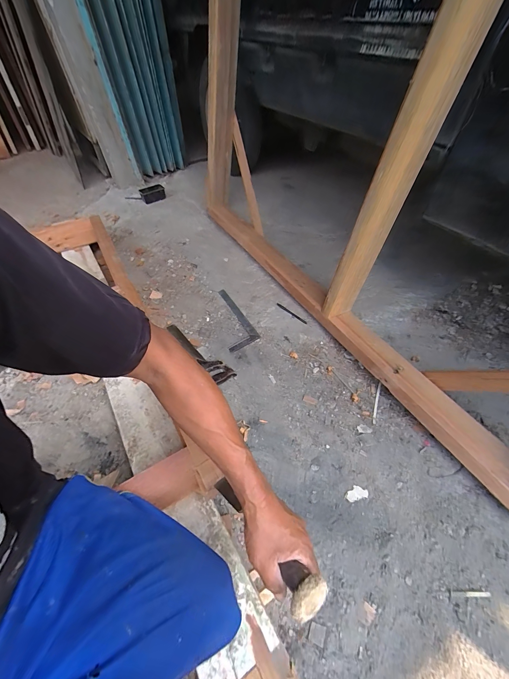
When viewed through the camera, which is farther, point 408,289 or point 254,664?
point 408,289

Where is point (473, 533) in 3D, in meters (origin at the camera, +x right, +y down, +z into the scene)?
(0.478, 0.423, 0.592)

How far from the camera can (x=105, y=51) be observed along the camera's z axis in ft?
3.959

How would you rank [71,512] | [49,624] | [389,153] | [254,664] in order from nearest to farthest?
[49,624] < [71,512] < [254,664] < [389,153]

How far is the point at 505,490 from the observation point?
58.0cm

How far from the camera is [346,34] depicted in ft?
2.221

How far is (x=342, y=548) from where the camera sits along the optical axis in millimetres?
564

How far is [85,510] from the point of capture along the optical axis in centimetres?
38.6

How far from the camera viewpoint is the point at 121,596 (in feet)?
1.072

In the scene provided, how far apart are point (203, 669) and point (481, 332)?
1.172 m

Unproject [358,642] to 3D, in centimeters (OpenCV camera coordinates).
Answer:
(18.5, 53.7, 48.1)

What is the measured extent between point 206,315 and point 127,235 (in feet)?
2.369

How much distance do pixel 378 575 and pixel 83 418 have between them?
0.791 metres

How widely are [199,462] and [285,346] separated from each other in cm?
50.8

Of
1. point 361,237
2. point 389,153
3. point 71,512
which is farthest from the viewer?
point 361,237

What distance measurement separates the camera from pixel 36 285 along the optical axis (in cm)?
21.0

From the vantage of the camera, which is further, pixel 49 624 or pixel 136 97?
pixel 136 97

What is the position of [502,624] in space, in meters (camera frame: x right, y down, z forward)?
(0.451, 0.519, 0.493)

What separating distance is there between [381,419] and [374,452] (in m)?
0.107

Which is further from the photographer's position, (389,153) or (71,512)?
(389,153)

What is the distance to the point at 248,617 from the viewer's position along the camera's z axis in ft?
1.475

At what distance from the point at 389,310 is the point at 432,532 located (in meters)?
0.698

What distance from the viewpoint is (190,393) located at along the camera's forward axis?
358mm
